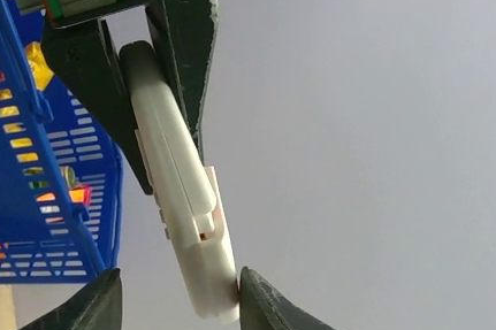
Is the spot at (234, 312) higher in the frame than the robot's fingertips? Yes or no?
no
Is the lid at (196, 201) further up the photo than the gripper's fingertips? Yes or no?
yes
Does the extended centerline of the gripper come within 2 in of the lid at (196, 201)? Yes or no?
yes
